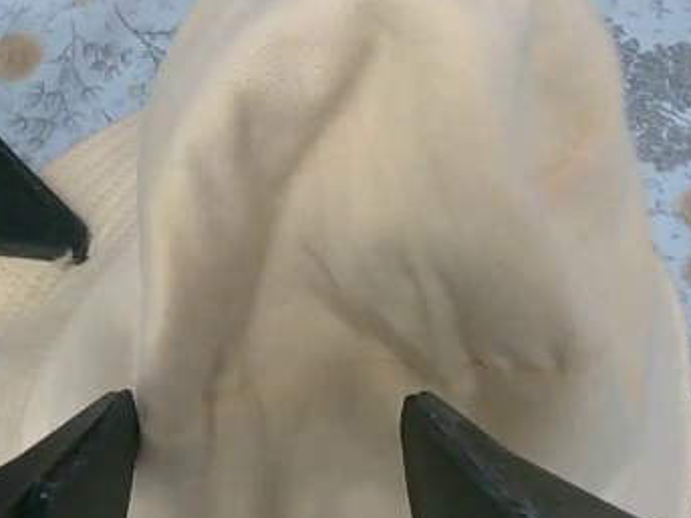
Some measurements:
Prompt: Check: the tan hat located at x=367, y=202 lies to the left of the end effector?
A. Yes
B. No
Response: B. No

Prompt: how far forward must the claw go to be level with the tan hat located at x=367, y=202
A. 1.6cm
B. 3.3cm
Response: B. 3.3cm

